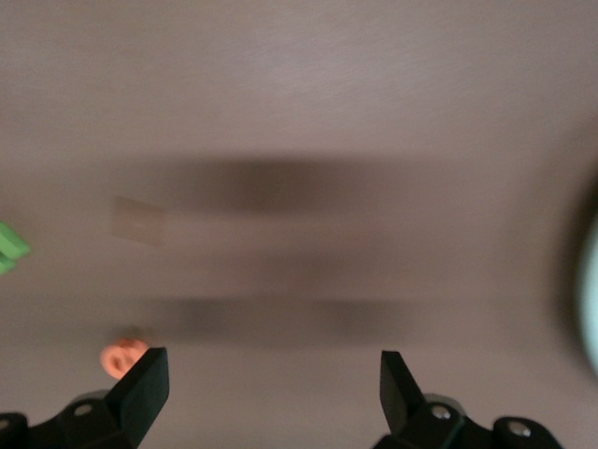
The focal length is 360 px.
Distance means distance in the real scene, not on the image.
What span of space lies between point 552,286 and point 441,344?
69mm

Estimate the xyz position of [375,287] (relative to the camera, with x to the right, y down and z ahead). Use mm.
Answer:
(42, 35, 206)

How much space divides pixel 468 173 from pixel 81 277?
22.4cm

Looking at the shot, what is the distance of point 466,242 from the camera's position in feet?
0.647

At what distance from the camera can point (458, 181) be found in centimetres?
18.9

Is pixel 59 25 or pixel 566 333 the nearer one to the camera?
pixel 59 25

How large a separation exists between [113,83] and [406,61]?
14.7 cm

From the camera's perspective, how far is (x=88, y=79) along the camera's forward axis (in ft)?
0.594

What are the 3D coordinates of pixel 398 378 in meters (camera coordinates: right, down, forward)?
(0.033, 0.052, 0.123)

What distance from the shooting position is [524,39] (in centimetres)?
17.1

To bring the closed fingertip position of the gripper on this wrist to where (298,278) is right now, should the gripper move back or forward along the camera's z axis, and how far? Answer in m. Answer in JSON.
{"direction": "forward", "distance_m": 0.042}

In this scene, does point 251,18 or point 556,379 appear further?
point 556,379

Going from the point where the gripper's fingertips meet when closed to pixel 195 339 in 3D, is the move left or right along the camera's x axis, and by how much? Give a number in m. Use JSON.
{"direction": "left", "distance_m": 0.053}

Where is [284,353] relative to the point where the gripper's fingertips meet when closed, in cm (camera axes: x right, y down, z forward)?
(0.1, 1.7, 5.5)

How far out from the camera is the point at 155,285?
0.210 metres

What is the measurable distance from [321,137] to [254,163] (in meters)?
0.037

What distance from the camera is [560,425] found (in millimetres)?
226

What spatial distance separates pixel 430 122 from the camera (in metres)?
0.182

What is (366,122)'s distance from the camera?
0.600 ft

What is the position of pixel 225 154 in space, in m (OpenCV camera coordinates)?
(-0.040, -0.037, 0.189)

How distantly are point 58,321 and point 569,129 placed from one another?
30.5cm

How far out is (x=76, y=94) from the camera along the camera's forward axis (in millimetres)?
183

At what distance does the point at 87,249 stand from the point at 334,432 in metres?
0.190

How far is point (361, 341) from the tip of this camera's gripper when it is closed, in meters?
0.070
